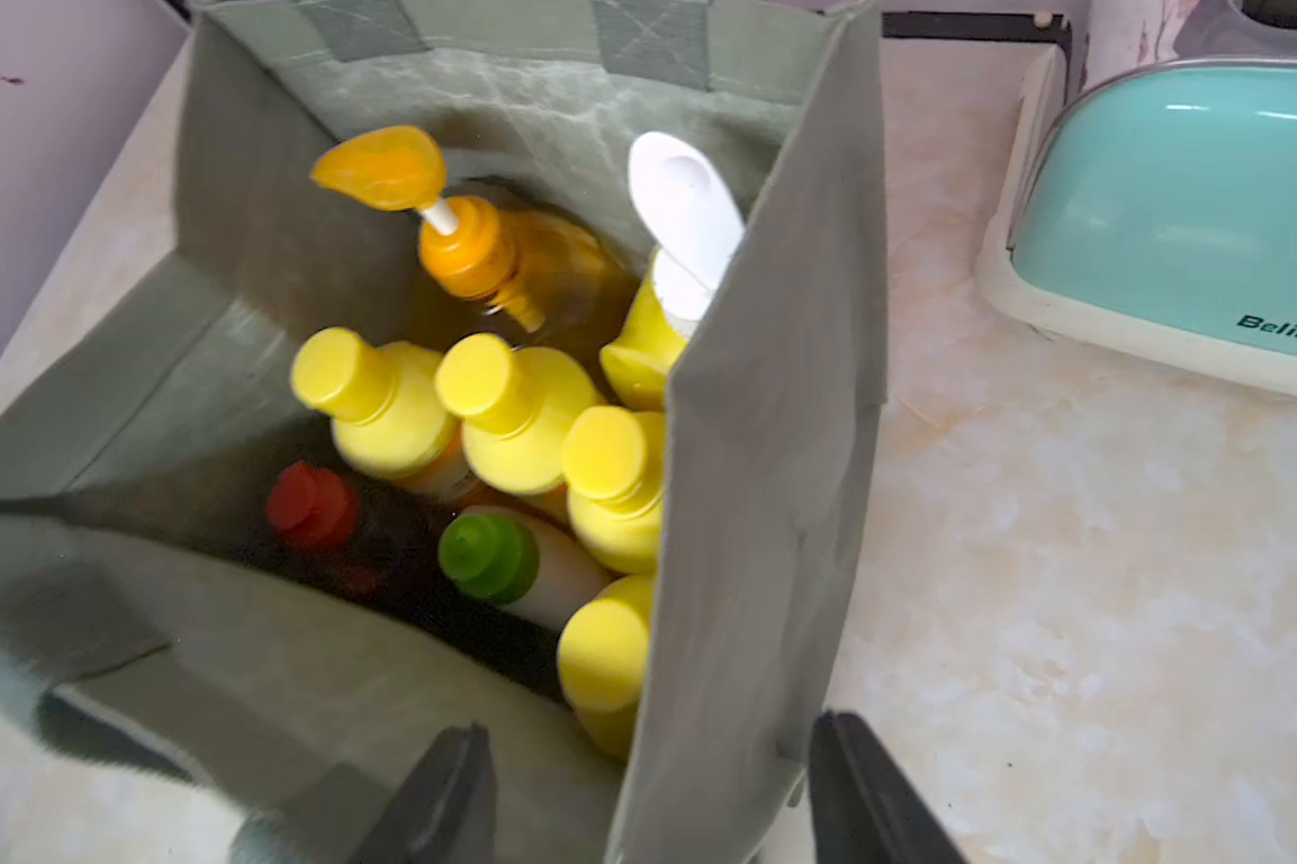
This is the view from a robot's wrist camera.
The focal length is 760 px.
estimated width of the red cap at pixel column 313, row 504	0.03 metres
